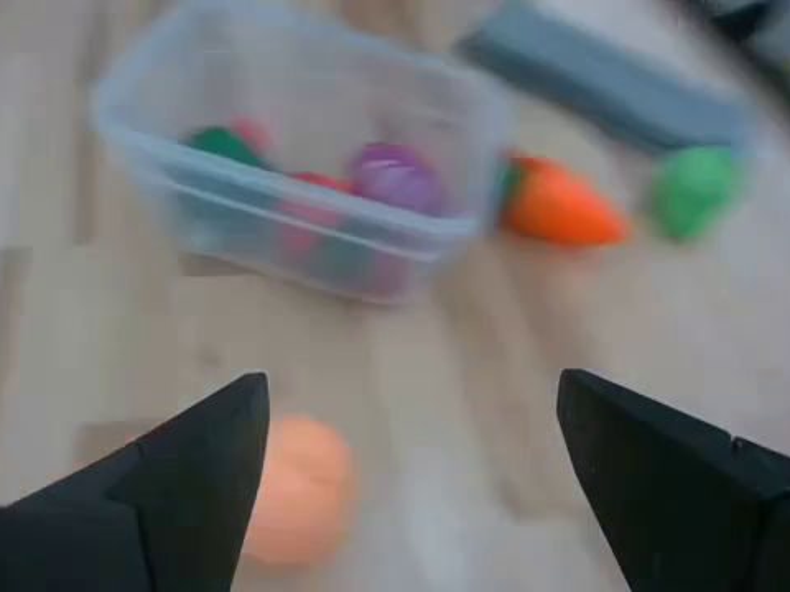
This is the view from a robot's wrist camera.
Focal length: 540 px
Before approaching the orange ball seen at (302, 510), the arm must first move 1.2 in to the left and 3.0 in down.
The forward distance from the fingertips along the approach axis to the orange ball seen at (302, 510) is 1.9 in.
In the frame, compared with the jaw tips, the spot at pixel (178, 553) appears lower.
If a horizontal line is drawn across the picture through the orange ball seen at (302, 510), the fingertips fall above it.
